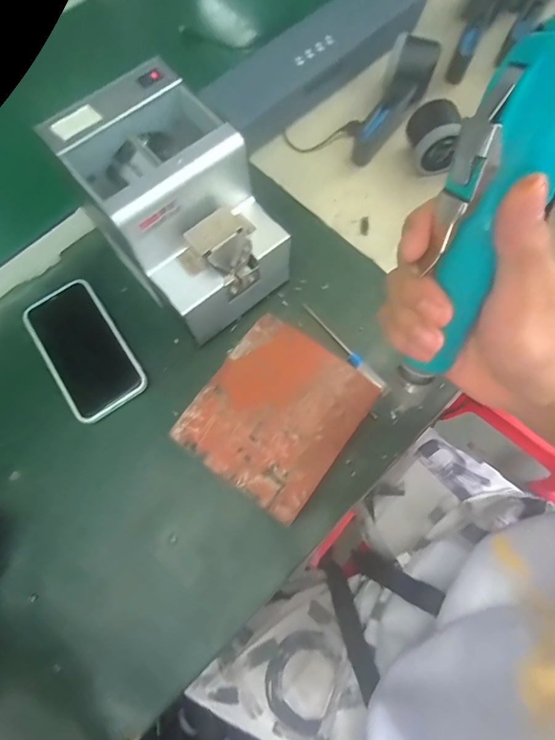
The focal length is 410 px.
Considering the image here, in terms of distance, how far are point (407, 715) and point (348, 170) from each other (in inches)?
20.98

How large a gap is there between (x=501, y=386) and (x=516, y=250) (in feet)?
0.306

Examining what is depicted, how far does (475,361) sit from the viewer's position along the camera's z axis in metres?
0.242

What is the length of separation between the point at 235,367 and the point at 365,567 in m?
0.356

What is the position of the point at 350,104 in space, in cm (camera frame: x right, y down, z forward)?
(9.6, -35.0, 54.4)

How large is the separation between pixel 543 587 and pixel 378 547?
0.263m

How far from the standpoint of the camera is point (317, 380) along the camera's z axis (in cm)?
37.0

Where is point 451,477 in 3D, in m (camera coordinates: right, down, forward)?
(0.227, 0.141, 0.540)

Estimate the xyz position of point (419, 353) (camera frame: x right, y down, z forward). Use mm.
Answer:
(78, -9, 228)

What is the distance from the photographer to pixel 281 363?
1.232 ft

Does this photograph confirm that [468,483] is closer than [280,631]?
No

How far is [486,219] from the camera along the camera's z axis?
0.620 ft

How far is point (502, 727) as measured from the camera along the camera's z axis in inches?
10.32

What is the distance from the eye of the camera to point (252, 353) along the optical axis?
1.242 feet

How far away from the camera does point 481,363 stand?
0.786 ft

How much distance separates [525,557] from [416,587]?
139 millimetres

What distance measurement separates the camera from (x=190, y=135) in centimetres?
38.5

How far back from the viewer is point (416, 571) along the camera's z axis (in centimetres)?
44.8

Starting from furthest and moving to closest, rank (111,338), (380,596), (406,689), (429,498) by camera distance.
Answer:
(429,498)
(380,596)
(111,338)
(406,689)

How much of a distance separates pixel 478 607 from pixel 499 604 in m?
0.020

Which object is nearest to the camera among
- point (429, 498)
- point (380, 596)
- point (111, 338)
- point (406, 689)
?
point (406, 689)

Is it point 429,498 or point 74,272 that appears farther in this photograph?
point 429,498
